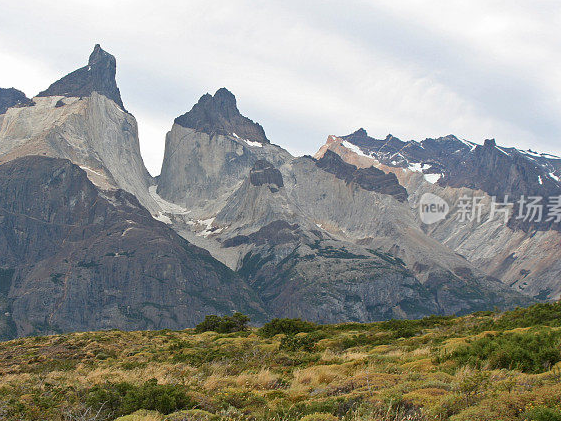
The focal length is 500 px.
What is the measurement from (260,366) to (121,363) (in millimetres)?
10099

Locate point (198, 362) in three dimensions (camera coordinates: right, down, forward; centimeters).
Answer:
(-434, 803, 2601)

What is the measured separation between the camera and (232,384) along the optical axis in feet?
60.5

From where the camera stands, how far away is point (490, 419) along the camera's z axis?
1111 cm

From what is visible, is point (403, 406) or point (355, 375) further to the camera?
point (355, 375)

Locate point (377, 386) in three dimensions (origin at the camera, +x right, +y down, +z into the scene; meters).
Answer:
(2.94, 5.43, 15.65)

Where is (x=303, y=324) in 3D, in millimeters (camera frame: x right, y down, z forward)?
(2029, 10548, 46280)

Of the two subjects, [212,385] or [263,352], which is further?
[263,352]

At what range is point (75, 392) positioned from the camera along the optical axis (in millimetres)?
17752

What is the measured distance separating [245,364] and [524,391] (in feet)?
47.3

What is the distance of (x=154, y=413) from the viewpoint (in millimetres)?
13482

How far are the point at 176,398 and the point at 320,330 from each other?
30912mm

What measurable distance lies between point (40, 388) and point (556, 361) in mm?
19103

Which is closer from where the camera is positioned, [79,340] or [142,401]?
[142,401]

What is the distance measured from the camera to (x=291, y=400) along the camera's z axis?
1536 centimetres

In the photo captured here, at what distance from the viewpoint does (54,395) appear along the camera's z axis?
56.7 ft

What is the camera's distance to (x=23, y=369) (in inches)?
1187

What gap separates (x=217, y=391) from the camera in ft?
56.5

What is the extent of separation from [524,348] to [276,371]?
9644mm

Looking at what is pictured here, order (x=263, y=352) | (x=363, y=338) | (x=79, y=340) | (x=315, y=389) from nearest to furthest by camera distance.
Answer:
1. (x=315, y=389)
2. (x=263, y=352)
3. (x=363, y=338)
4. (x=79, y=340)

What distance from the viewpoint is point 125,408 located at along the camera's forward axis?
46.9ft

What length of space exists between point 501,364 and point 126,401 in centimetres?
1221

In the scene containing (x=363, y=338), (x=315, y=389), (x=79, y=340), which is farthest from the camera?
(x=79, y=340)
